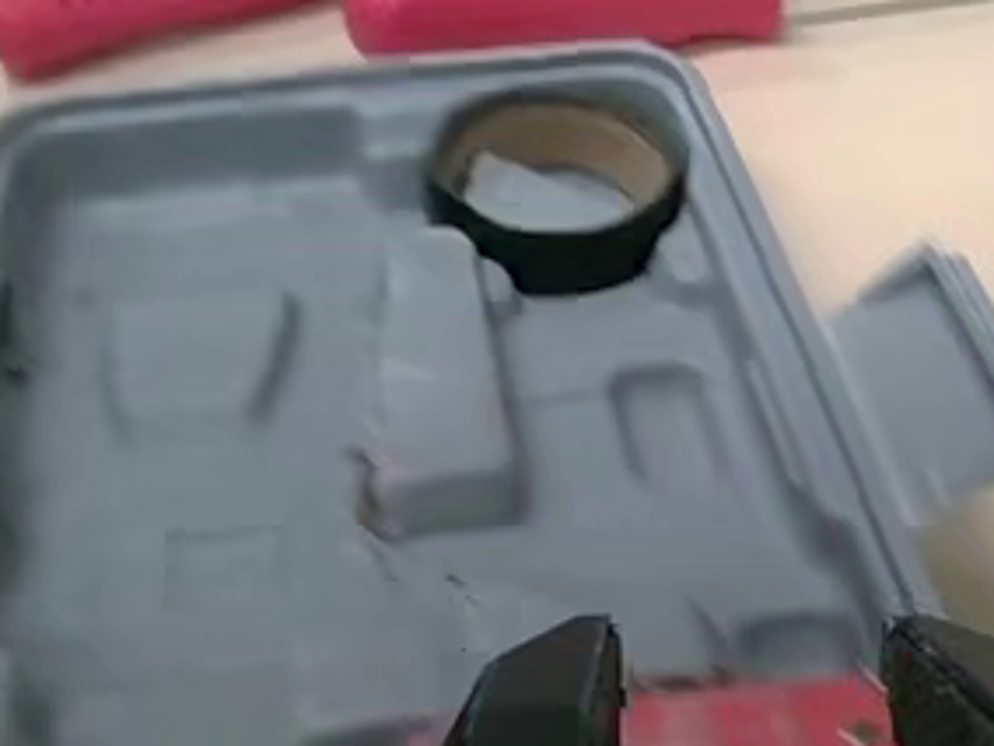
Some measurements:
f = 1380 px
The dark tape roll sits 240 mm from the camera.
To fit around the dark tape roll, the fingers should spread 42 mm.
